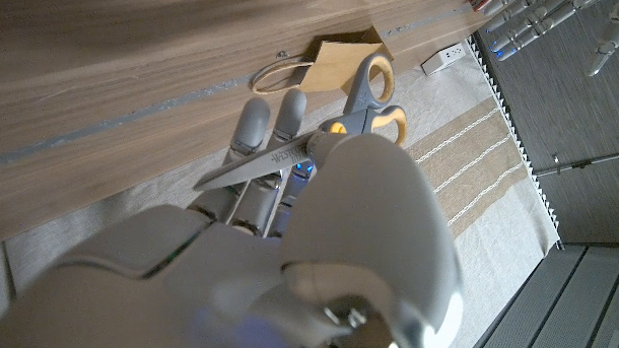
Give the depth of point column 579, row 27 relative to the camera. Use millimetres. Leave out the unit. 1448
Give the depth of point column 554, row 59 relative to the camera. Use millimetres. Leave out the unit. 1571
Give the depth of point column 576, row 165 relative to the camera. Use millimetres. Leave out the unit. 1630
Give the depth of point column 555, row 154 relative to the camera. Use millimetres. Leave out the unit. 1703
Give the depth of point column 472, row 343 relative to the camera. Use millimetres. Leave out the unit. 671
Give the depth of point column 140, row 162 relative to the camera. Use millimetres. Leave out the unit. 380
